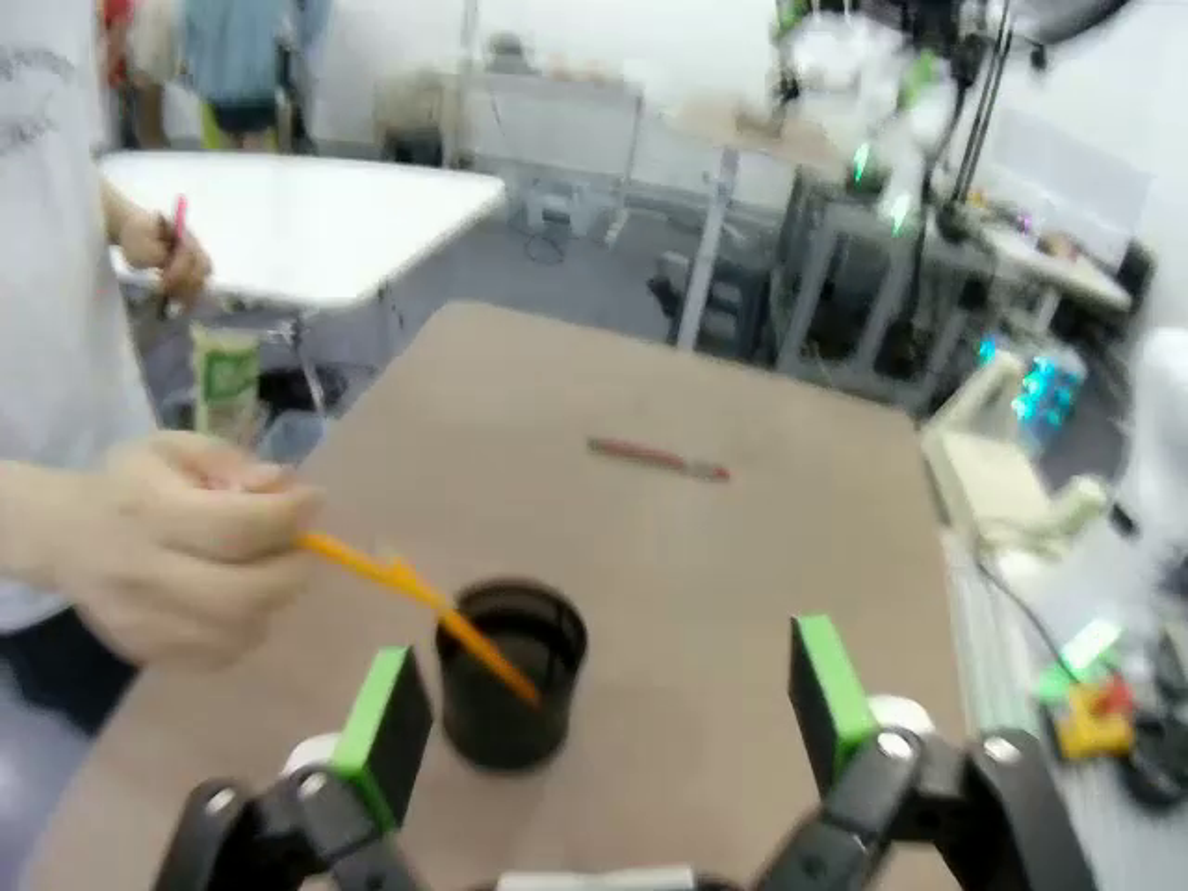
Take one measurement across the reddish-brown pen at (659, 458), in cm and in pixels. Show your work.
Real span ≈ 14.1 cm
Endpoints: (587, 441), (729, 476)
Span in the image = √((729 - 587)² + (476 - 441)²) = 146 px
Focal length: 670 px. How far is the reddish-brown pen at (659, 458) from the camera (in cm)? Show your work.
Depth = focal length · real span / span in the image = 670 · 14.1 / 146 = 64.7 cm
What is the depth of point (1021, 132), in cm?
193.7
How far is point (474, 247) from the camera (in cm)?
319.5
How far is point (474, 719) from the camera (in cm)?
34.5
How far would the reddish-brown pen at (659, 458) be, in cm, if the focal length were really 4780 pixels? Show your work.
Depth = focal length · real span / span in the image = 4780 · 14.1 / 146 = 461.6 cm
